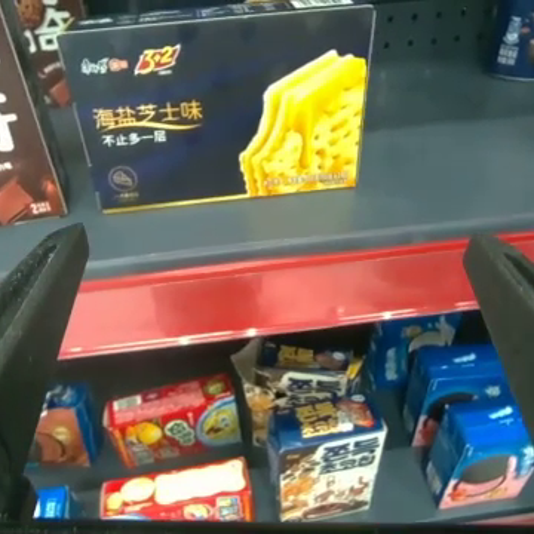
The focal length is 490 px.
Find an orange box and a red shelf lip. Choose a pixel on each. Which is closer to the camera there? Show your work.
Orange box: pixel (166, 423), depth ≈ 55.0 cm
Red shelf lip: pixel (232, 301), depth ≈ 26.4 cm
Comparison: 26.4 < 55.0
Closer: red shelf lip
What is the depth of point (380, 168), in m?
0.333
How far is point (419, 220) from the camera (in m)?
0.282
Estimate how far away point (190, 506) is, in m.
0.472
